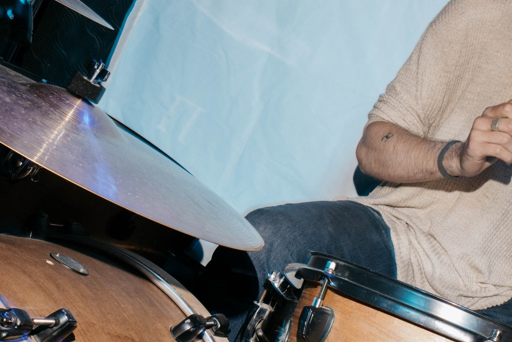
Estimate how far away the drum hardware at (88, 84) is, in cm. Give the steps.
Opposite edges: (101, 60), (78, 97)
Real size ~ 4.8 cm
Size in pixels = sqrt((101 - 78)**2 + (97 - 60)**2) = 44 px
Focal length ~ 980 px
Distance from the camera = focal length * real size / size in pixels = 980 * 4.8 / 44 = 106.9 cm
